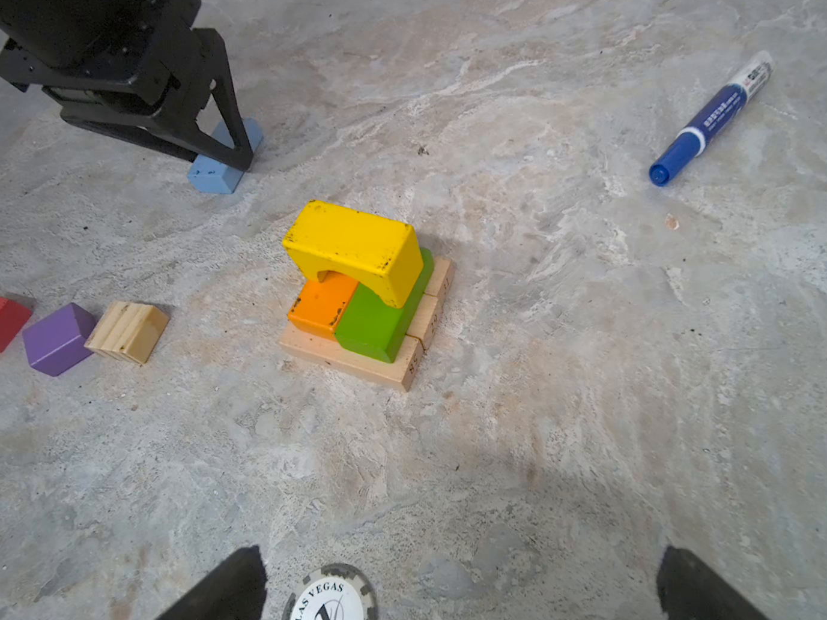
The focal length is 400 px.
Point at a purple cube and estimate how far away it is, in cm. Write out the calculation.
Position in the image: (59, 338)
Edge pixels: (47, 315), (76, 364)
Size in the image = sqrt((76 - 47)^2 + (364 - 315)^2) = 57 px
Physical size: about 3.4 cm
Depth = focal length * physical size / size in the image = 400 * 3.4 / 57 = 23.9 cm
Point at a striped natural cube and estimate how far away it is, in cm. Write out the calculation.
Position in the image: (130, 331)
Edge pixels: (101, 316), (155, 346)
Size in the image = sqrt((155 - 101)^2 + (346 - 316)^2) = 62 px
Physical size: about 3.4 cm
Depth = focal length * physical size / size in the image = 400 * 3.4 / 62 = 21.9 cm
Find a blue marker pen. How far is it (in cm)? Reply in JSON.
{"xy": [713, 117], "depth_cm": 25.7}
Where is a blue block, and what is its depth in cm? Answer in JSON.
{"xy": [214, 171], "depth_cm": 28.8}
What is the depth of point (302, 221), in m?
0.197
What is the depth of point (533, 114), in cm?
30.4
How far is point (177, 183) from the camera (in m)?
0.309
